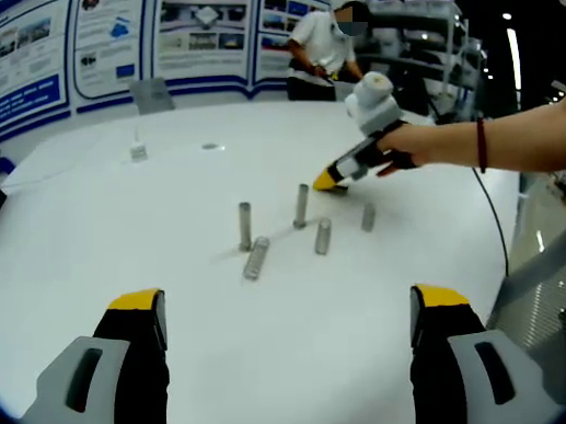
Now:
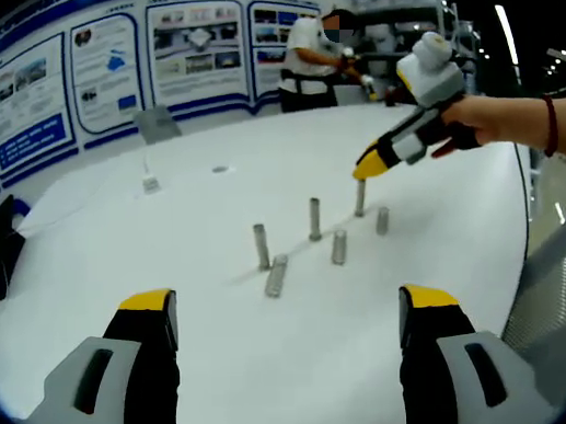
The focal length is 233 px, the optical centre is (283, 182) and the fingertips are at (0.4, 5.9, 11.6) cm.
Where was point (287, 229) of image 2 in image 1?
[272, 212]
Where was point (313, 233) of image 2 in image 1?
[298, 220]
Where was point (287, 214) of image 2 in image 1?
[274, 195]
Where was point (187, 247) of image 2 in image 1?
[169, 219]
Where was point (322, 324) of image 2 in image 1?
[300, 313]
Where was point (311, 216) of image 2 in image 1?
[298, 202]
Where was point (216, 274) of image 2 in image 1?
[196, 250]
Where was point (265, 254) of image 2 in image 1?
[247, 235]
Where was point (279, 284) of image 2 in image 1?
[259, 266]
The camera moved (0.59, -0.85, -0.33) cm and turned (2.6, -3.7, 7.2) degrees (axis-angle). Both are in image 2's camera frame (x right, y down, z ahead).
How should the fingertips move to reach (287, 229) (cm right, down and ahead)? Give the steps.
Match in image 1: (272, 212)
Lens distortion: small
Without the rotation = (272, 212) rotated by (-2.6, 3.7, -7.2) degrees = (292, 223)
Shift in y = 223 - 229 = -6 px, too small to triangulate
Estimated depth ≈ 32.1 cm
Right of the camera = (x - centre x) * depth / focal length = (287 - 283) * 32.1 / 233 = 0.6 cm
Down from the camera = (y - centre y) * depth / focal length = (229 - 182) * 32.1 / 233 = 6.5 cm
Offset = (right, down, depth) - fingertips = (0.6, 6.5, 32.1) - (0.4, 5.9, 11.6) = (0.2, 0.6, 20.5) cm
Is that point where the fingertips would close? no
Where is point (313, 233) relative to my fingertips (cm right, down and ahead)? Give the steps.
Match in image 1: (298, 220)
Lens distortion: small
Without the rotation = (298, 220) rotated by (-2.6, 3.7, -7.2) degrees = (319, 228)
Shift in x = 319 - 313 = 6 px, too small to triangulate
Estimated depth ≈ 29.0 cm
Right of the camera ≈ 3.8 cm
Down from the camera ≈ 6.6 cm
Offset = (right, down, depth) - fingertips = (3.8, 6.6, 29.0) - (0.4, 5.9, 11.6) = (3.4, 0.7, 17.4) cm
Is that point where the fingertips would close? no
